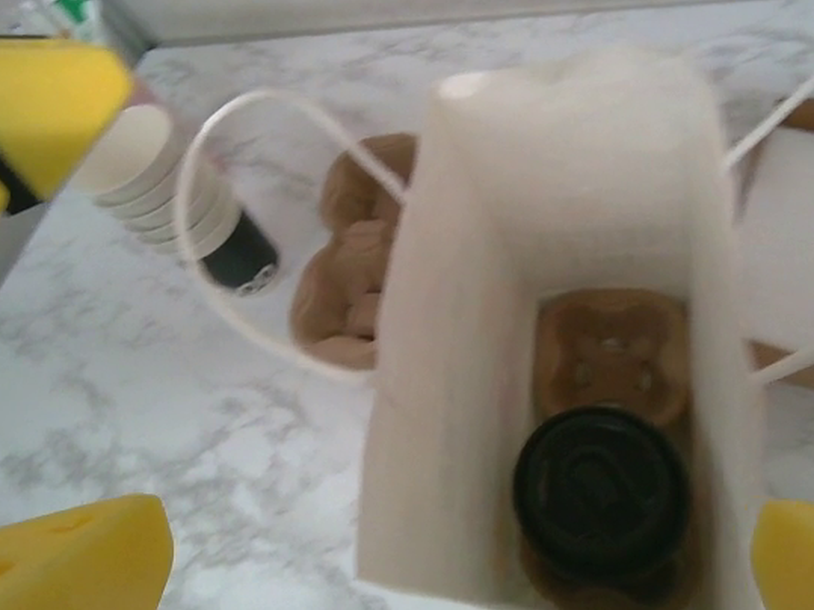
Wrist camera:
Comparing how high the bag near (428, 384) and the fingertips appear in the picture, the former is higher.
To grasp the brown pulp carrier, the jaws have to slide right.
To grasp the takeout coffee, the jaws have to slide right.
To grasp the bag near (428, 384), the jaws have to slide left.
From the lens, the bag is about 10 in away.
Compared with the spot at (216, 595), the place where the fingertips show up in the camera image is higher.
